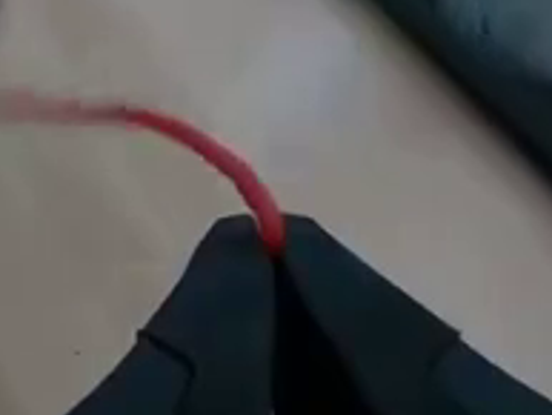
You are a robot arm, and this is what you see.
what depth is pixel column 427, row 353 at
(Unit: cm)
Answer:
approx. 7.4cm
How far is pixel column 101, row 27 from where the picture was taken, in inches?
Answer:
approx. 17.1in
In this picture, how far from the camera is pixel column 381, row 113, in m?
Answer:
approx. 0.448m
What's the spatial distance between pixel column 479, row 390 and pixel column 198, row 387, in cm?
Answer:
approx. 2.0cm
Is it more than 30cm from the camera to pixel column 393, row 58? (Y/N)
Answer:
Y
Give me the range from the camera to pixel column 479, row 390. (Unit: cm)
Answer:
approx. 6.9cm
